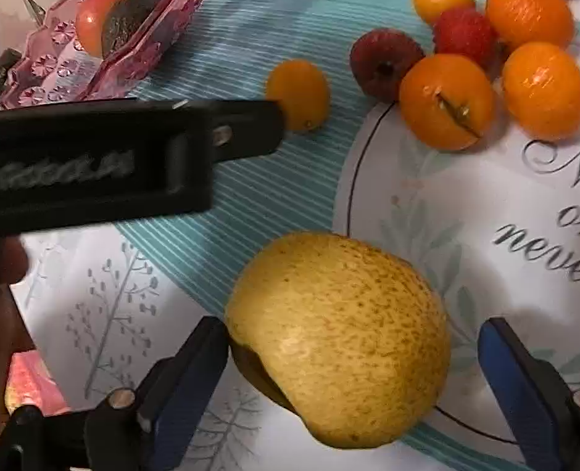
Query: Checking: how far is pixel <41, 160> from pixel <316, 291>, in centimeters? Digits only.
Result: 7.1
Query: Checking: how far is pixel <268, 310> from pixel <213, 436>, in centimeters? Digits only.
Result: 10.4
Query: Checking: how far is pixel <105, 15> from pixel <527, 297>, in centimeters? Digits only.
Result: 34.3
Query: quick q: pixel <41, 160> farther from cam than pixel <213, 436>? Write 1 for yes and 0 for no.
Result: 0
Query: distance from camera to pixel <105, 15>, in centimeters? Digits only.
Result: 24.6
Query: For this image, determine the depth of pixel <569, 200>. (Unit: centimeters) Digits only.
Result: 12.3
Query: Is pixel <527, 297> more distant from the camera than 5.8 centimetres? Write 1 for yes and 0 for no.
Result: 1
